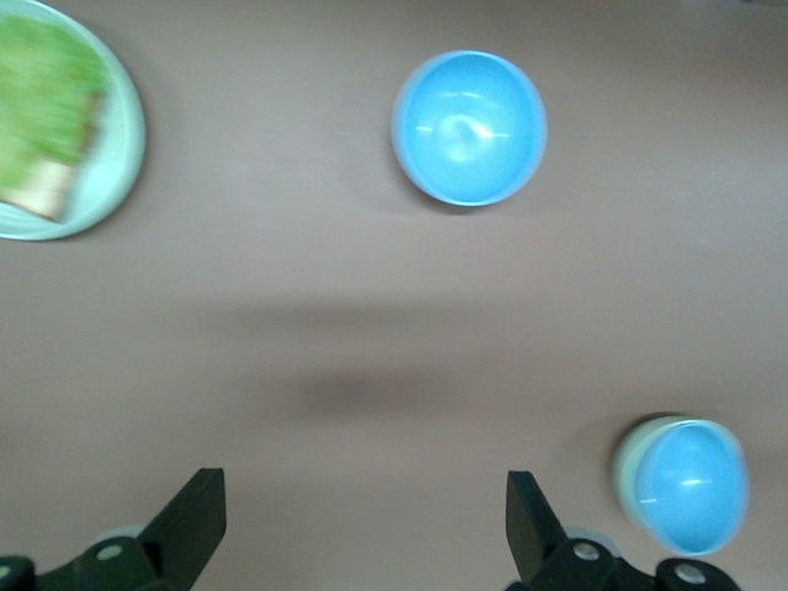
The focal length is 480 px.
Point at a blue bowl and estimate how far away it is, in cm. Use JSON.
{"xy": [469, 122], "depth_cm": 47.4}
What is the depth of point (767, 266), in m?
0.546
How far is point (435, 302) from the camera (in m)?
0.499
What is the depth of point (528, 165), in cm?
44.6
